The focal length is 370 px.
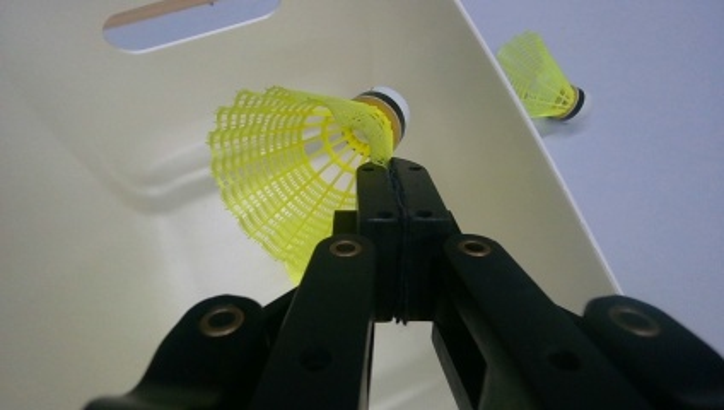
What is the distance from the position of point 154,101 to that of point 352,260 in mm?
192

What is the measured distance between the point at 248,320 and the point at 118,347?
8.33 inches

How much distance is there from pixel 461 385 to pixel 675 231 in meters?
0.307

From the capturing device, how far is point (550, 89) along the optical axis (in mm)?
255

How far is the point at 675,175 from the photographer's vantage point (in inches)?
11.64

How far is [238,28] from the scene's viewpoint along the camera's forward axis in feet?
0.635

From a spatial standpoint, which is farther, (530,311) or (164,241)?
(164,241)

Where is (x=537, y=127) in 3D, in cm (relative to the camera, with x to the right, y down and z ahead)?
(13.9, -6.2, 29.5)

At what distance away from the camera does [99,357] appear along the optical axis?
0.709ft

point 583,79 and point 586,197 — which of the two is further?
point 583,79

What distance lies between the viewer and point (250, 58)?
0.214 meters

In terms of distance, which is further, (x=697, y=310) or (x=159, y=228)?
(x=697, y=310)

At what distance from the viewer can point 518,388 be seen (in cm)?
5.0

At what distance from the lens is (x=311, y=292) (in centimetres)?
6.6

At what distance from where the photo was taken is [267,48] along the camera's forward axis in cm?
21.3

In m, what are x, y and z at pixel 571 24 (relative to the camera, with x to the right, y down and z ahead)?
(0.185, -0.160, 0.326)

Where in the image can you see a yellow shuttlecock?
(291, 161)

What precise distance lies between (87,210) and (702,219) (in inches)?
17.27
